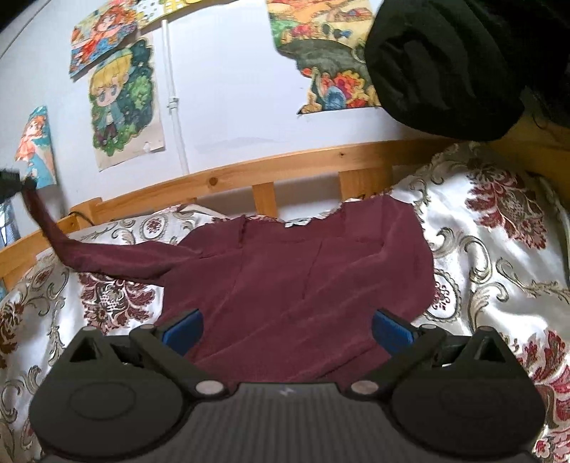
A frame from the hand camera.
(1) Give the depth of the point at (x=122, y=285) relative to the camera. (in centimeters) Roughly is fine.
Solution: ~41 cm.
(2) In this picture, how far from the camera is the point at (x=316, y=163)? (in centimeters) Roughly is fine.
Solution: ~53 cm.
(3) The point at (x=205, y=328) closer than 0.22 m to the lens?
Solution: No.
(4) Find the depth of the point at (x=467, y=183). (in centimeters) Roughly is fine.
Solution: ~34 cm.
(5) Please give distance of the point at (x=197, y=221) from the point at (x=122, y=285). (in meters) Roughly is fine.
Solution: ~0.22 m.
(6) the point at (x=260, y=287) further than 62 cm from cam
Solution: No.
